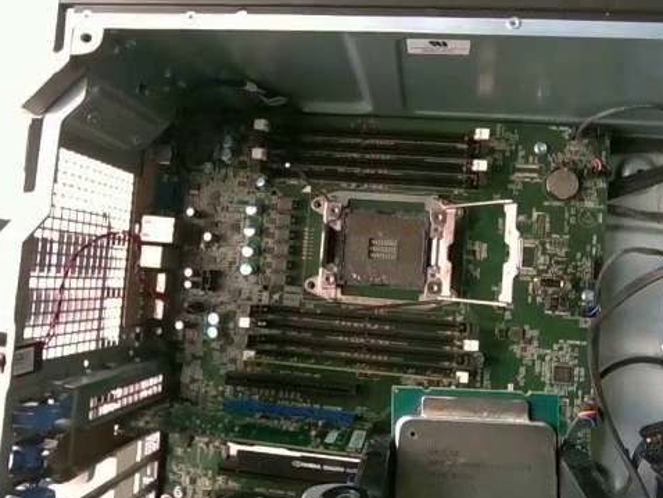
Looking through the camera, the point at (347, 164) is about 0.38 m away.
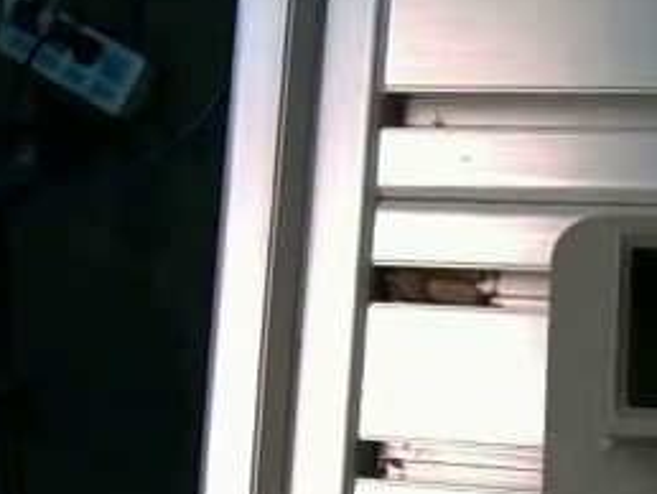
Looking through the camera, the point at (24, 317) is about 1.21 m away.
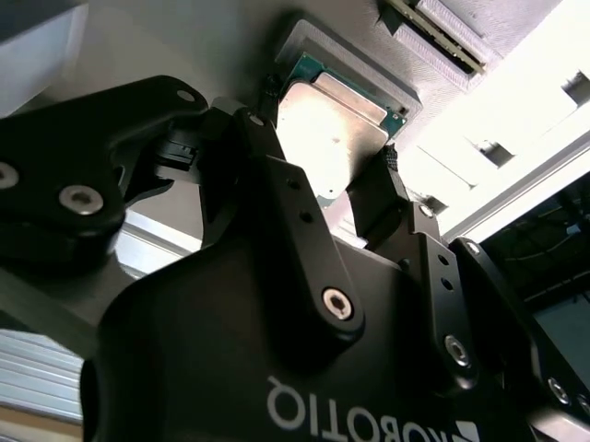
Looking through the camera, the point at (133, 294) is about 0.06 m away.
